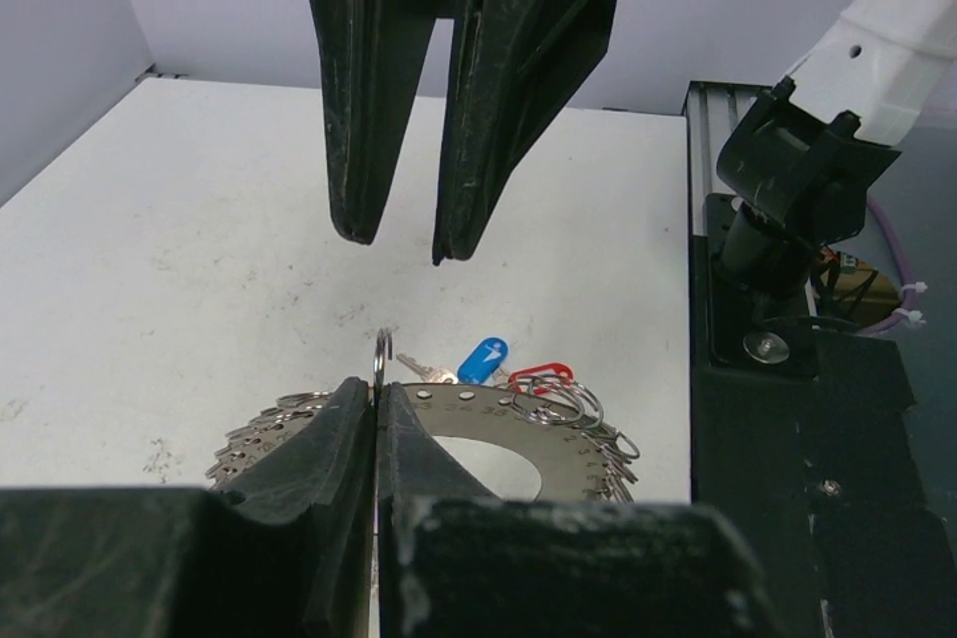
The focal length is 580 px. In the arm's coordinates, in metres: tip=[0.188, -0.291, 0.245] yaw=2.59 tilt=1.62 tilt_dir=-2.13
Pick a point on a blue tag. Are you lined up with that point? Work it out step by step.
Blue tag: pixel (487, 358)
Where the gripper would land if lowered straight down: (419, 632)
Gap right in the image ≈ 0.054 m
Gap up in the image ≈ 0.187 m
Image right, in the arm's axes = (cos(yaw), sin(yaw)) = (cos(2.59), sin(2.59)) = (-0.852, 0.524)
Image up, in the arm's axes = (-sin(yaw), cos(yaw)) = (-0.524, -0.852)
Move = gap right × image right + gap up × image up = 0.054 × (-0.852, 0.524) + 0.187 × (-0.524, -0.852) = (-0.144, -0.131) m
Target = tip + move = (0.188, -0.291) + (-0.144, -0.131) = (0.044, -0.422) m
Length of the move = √((-0.144)² + (-0.131)²) = 0.195 m
Lined up (within 0.02 m)? 0.195 ≥ 0.02, so no
